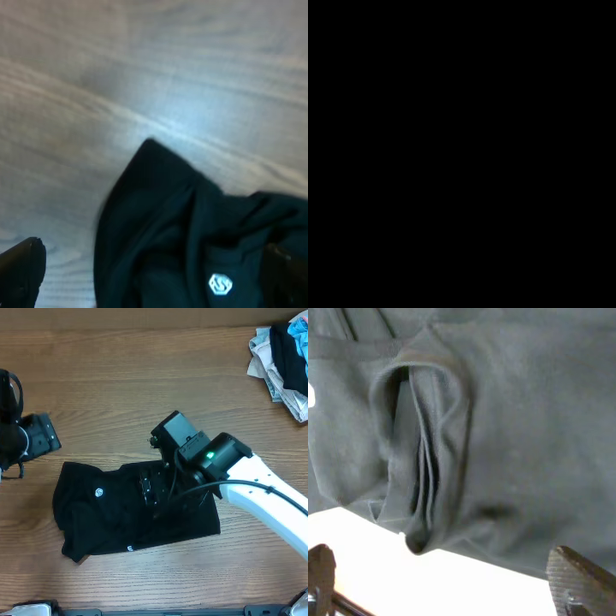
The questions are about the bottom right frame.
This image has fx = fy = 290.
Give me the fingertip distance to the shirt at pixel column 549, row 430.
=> 0.144 meters.
